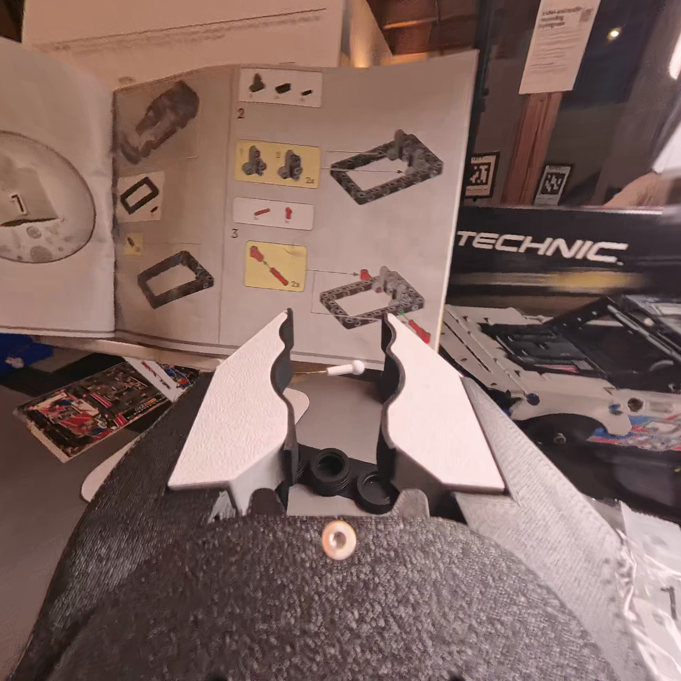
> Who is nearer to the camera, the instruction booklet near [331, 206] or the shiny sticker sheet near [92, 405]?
The nearer one is the instruction booklet.
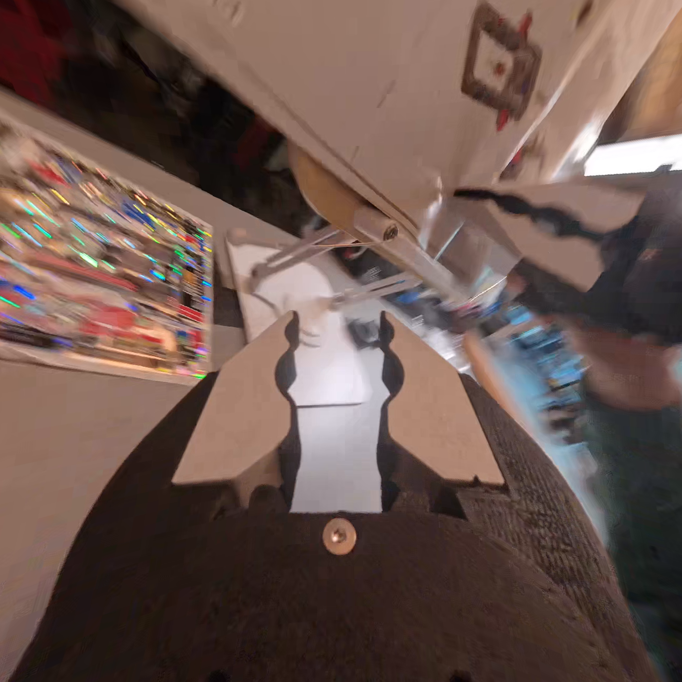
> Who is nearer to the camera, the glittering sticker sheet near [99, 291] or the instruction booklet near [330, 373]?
The nearer one is the glittering sticker sheet.
